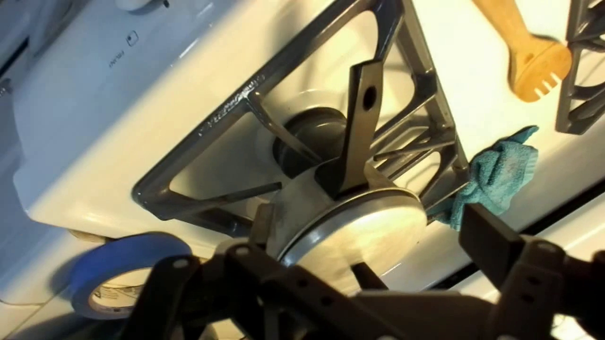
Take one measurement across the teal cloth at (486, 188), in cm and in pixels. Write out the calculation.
Actual size ~ 18.7 cm
Edges: (454, 228), (536, 126)
Size in pixels = sqrt((536 - 454)**2 + (228 - 126)**2) = 131 px
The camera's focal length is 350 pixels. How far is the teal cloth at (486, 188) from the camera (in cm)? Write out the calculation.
Depth = focal length * actual size / size in pixels = 350 * 18.7 / 131 = 50.0 cm
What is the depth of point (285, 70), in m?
0.239
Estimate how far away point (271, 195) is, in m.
0.320
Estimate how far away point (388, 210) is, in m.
0.251
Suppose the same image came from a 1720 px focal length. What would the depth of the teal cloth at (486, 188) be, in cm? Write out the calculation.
Depth = focal length * actual size / size in pixels = 1720 * 18.7 / 131 = 245.5 cm
